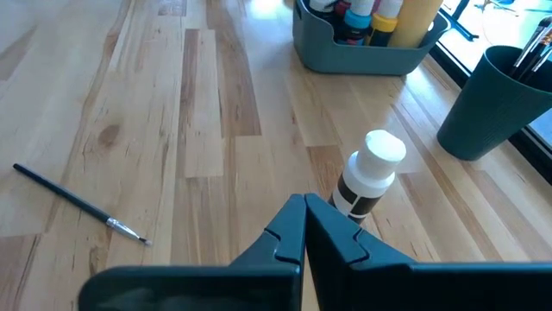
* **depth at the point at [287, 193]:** 26.3 cm.
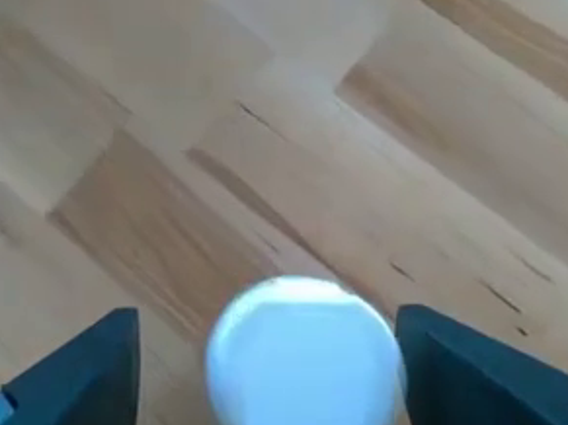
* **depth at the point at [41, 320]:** 18.7 cm.
